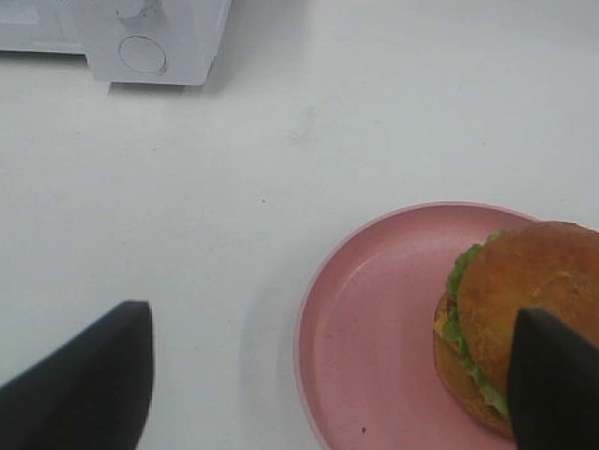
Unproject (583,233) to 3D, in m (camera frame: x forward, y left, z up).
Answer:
(0.318, -0.145, -0.005)

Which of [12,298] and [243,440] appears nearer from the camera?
[243,440]

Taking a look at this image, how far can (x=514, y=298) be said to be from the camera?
30.4cm

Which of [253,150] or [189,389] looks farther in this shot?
[253,150]

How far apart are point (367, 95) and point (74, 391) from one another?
467 millimetres

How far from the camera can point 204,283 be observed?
419 millimetres

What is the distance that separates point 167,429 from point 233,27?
371mm

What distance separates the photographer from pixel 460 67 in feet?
1.793

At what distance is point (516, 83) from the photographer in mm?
532

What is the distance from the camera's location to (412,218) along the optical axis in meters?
0.422

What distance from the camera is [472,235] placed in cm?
42.5

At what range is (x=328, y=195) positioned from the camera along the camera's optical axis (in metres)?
0.460

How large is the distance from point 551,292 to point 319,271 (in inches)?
5.65

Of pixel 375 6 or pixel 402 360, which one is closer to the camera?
pixel 402 360

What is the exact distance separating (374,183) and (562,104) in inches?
7.29

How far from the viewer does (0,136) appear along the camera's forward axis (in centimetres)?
50.7

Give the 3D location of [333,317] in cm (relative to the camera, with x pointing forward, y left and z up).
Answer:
(39.8, -2.1, -5.7)

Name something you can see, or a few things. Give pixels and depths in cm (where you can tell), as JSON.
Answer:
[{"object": "burger", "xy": [560, 308]}, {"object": "pink plate", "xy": [364, 335], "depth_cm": 39.1}]
